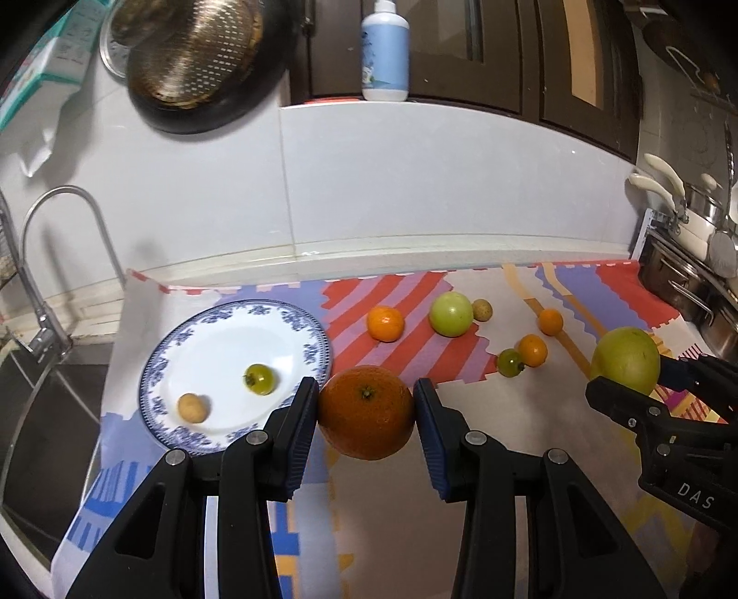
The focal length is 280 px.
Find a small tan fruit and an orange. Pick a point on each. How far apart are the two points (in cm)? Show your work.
Small tan fruit: at (480, 306), depth ≈ 31.8 cm
Orange: at (385, 323), depth ≈ 28.5 cm
Difference in the image plane ≈ 11.7 cm
Depth difference = 31.8 − 28.5 = 3.3 cm
Distance = √(difference in the image plane² + depth difference²) = √(11.7² + 3.3²) = 12.2 cm
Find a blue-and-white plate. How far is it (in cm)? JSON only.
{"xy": [206, 356], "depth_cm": 28.2}
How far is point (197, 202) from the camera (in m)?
0.308
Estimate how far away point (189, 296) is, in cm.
34.4
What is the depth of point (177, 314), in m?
0.325
